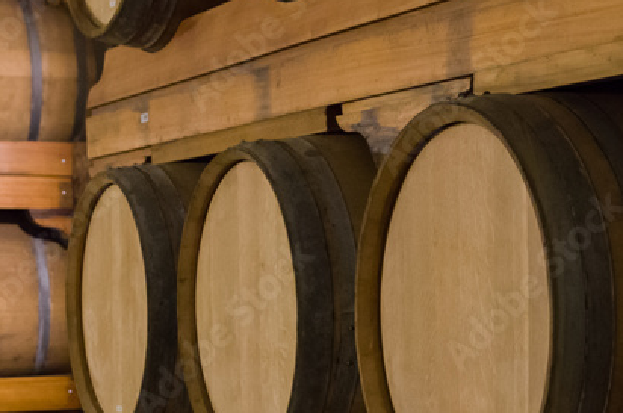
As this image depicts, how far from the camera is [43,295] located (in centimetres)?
594

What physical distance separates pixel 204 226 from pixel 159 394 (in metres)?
0.54

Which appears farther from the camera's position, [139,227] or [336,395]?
[139,227]

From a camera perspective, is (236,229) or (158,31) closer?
(236,229)

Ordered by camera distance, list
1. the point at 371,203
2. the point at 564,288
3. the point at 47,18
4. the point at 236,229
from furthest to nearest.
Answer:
the point at 47,18 → the point at 236,229 → the point at 371,203 → the point at 564,288

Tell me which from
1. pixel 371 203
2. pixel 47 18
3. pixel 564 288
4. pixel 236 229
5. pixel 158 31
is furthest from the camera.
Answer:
pixel 47 18

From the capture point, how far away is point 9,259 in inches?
234

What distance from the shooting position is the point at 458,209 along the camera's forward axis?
7.80ft

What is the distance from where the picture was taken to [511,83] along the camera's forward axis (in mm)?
2427

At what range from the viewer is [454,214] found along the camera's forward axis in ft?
7.83

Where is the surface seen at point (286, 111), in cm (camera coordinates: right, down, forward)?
(-6, -21, 319)

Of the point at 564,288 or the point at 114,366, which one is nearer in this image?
the point at 564,288

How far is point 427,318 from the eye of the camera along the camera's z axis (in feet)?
8.09

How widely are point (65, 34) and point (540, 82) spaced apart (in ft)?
12.8

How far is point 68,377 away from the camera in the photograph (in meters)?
6.08

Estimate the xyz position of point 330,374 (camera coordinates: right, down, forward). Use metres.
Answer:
(0.04, 0.34, 2.86)

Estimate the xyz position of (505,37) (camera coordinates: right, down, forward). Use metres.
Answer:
(0.34, -0.29, 2.45)

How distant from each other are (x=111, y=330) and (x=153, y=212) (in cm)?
41

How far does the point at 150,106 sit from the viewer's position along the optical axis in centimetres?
394

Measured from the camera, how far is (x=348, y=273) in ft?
9.38

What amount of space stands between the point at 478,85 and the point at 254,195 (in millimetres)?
715

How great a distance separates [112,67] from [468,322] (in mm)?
2128

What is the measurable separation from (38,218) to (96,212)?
211 centimetres
